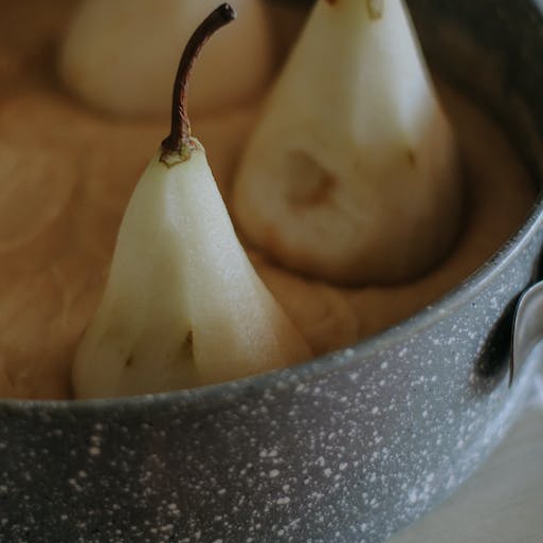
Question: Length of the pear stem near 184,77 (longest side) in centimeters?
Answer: 3.5

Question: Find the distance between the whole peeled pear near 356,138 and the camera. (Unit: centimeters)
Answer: 46.7

